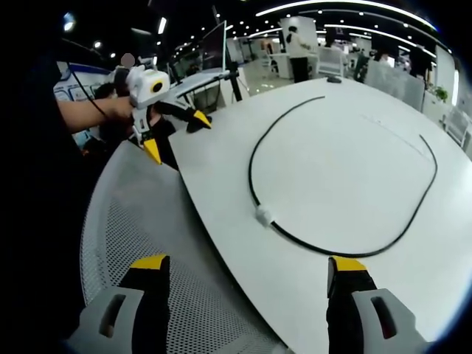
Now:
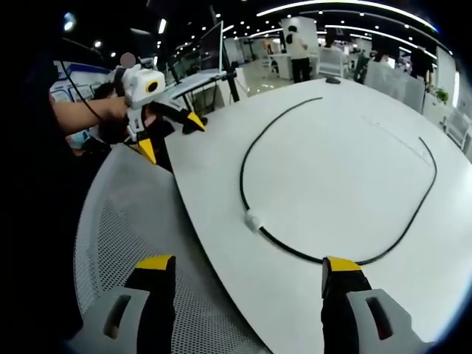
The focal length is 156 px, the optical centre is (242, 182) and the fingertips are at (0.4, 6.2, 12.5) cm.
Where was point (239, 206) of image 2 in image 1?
[249, 202]
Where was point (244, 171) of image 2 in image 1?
[252, 168]
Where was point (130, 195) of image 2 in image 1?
[137, 193]
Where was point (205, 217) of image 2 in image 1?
[215, 213]
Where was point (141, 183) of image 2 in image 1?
[148, 181]
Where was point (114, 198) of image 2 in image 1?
[121, 196]
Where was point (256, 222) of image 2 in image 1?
[268, 217]
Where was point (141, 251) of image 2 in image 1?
[151, 249]
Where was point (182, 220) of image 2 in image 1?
[190, 218]
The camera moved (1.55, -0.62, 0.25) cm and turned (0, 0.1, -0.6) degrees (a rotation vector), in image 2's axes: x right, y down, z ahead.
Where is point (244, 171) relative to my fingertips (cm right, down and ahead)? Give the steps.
In image 1: (252, 168)
Lens distortion: small
Without the rotation = (252, 168) rotated by (0, -0.1, 0.6) degrees = (252, 168)
Disparity in x = 252 − 244 = 8 px, too small to triangulate
Estimated depth ≈ 31.6 cm
Right of the camera = (x − centre x) × depth / focal length = (244 − 242) × 31.6 / 156 = 0.4 cm
Down from the camera = (y − centre y) × depth / focal length = (171 − 182) × 31.6 / 156 = -2.2 cm
Offset = (right, down, depth) − fingertips = (0.4, -2.2, 31.6) − (0.4, 6.2, 12.5) = (0.0, -8.4, 19.1) cm
Between the fingers? no
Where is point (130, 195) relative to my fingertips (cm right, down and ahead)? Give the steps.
In image 1: (137, 193)
Lens distortion: too large to triangulate
Estimated depth ≈ 22.8 cm
Right of the camera ≈ -20.2 cm
Down from the camera ≈ 2.2 cm
Offset = (right, down, depth) − fingertips = (-20.2, 2.2, 22.8) − (0.4, 6.2, 12.5) = (-20.6, -4.0, 10.3) cm
Between the fingers? no
